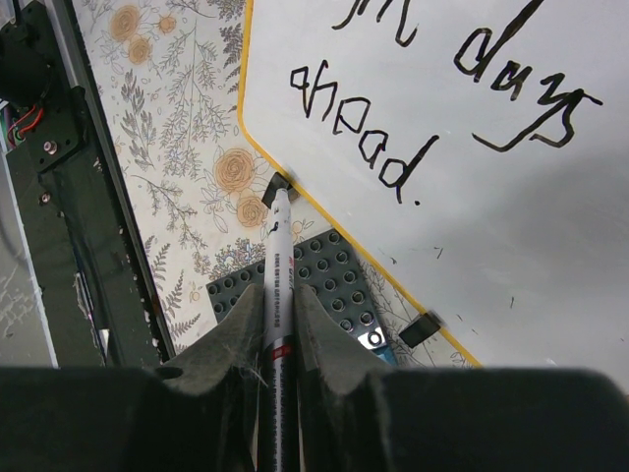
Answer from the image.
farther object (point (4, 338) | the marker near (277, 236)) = Point (4, 338)
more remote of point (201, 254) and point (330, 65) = Point (201, 254)
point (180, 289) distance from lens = 14.8 inches
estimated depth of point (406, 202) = 9.9 inches
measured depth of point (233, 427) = 2.5 inches
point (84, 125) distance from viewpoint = 16.8 inches
